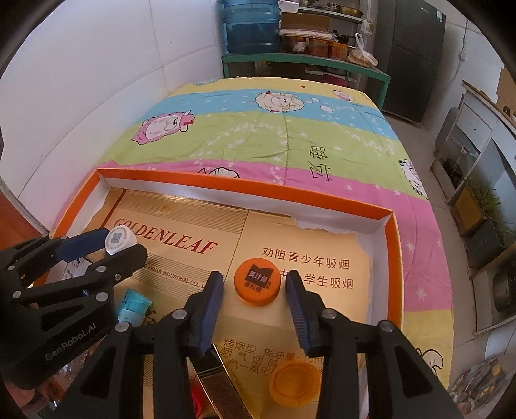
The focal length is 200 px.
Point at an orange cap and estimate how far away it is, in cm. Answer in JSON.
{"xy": [257, 278], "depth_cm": 11.9}
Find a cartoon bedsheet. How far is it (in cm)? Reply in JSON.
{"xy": [303, 134], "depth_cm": 23.3}
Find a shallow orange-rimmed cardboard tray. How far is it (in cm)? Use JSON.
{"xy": [314, 210], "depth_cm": 14.4}
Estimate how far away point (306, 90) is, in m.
0.341
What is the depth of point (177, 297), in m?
0.124
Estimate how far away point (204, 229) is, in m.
0.155
